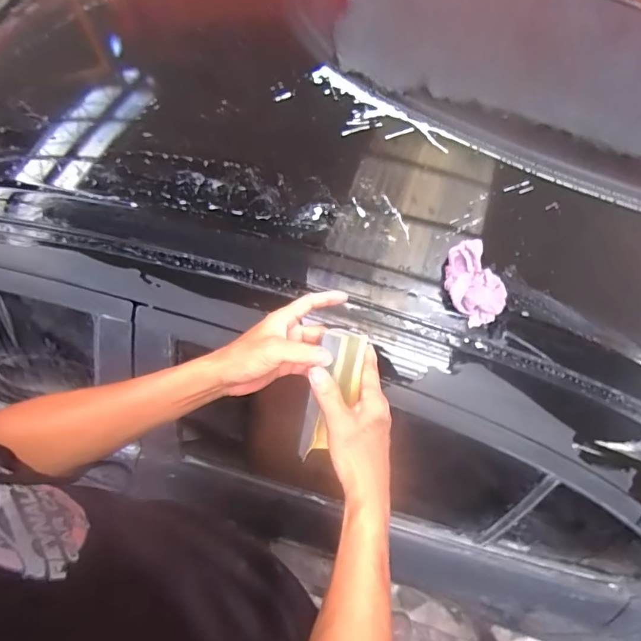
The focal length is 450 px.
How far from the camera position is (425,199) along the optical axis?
151.9cm

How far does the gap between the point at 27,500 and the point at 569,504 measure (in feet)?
2.711

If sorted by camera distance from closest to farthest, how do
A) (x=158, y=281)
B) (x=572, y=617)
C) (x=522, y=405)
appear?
(x=522, y=405), (x=158, y=281), (x=572, y=617)

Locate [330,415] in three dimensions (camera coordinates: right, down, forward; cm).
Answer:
(1.1, 9.5, 44.7)

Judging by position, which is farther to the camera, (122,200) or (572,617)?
(572,617)

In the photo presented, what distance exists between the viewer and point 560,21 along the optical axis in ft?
3.484

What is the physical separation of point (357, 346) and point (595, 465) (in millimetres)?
399

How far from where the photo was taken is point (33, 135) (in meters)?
0.842

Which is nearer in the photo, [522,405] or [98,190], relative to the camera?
[522,405]

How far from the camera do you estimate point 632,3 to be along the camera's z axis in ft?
3.447

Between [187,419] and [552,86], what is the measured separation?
123.0cm

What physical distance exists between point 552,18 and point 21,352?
1.352 m

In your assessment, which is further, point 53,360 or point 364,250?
point 53,360

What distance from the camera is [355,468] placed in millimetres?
419

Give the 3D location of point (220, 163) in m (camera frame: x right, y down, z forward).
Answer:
(-0.164, -0.259, 0.768)

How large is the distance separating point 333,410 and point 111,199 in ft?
1.780

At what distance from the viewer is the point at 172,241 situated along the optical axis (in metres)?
0.713

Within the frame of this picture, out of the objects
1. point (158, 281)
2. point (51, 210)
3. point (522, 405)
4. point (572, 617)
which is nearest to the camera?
point (522, 405)

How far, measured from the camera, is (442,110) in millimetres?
813

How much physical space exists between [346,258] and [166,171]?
1.121 feet

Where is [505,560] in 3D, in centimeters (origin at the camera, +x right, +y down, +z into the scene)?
(35.0, 45.4, 82.5)

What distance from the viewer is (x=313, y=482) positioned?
1.120 meters

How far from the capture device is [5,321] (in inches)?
32.59
